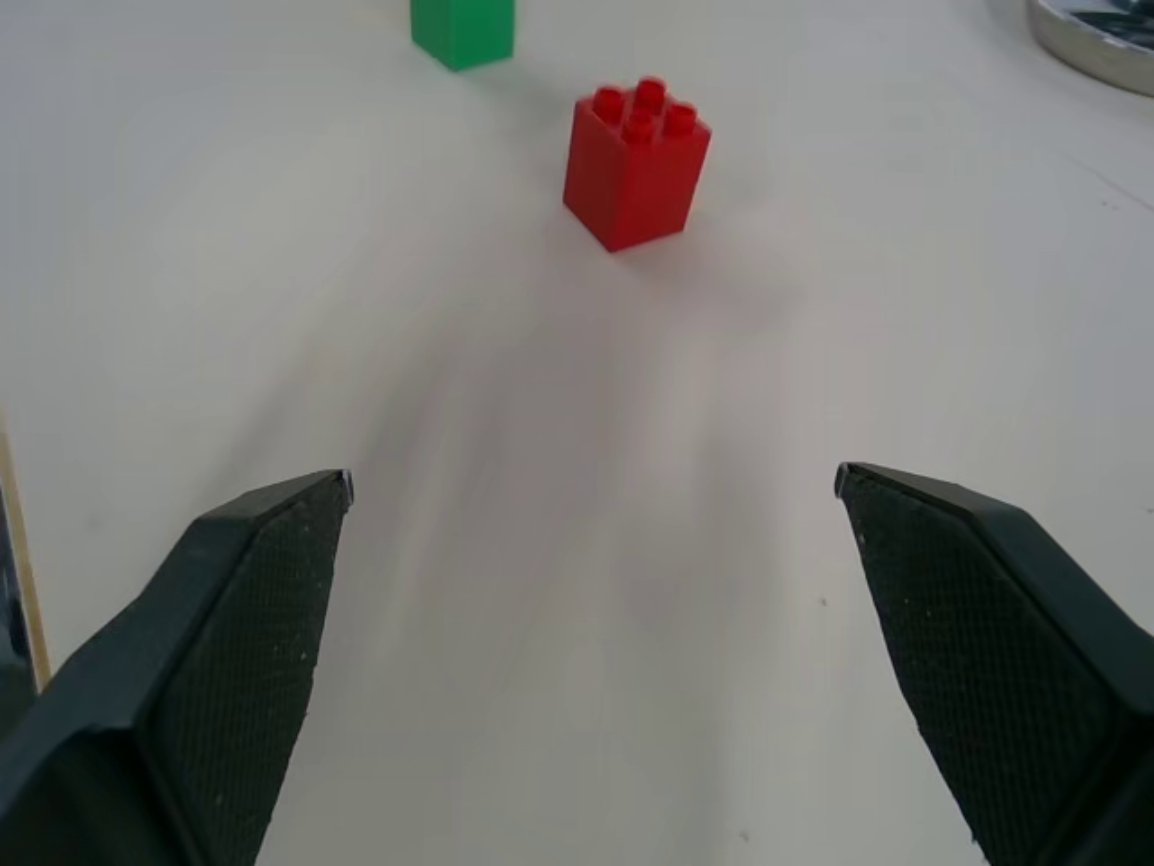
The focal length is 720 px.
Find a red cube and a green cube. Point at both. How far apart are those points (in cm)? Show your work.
Red cube: pixel (635, 161), depth ≈ 20.8 cm
Green cube: pixel (464, 27), depth ≈ 28.0 cm
Gap in the image plane ≈ 10.1 cm
Depth gap = 28.0 − 20.8 = 7.2 cm
Total distance = √(gap in the image plane² + depth gap²) = √(10.1² + 7.2²) = 12.4 cm
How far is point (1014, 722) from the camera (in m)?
0.07
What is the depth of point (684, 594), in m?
0.16
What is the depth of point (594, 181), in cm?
22.6
